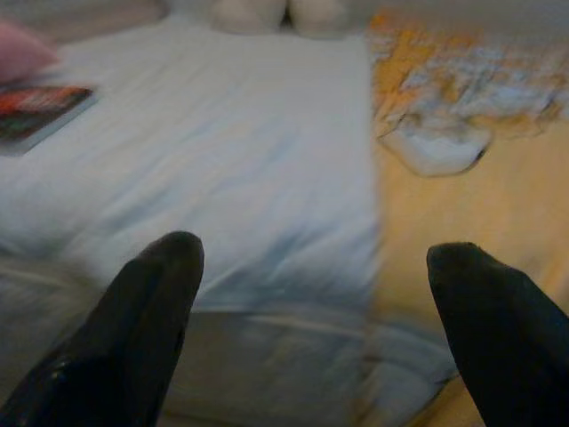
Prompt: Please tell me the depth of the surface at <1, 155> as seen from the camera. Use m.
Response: 0.452 metres

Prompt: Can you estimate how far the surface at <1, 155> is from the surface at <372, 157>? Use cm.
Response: 47.0 centimetres

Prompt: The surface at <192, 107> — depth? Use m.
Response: 0.599 metres

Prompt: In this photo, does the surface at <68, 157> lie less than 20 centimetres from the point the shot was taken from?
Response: no

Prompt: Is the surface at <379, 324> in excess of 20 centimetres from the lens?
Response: yes

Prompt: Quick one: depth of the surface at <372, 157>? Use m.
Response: 0.470 metres

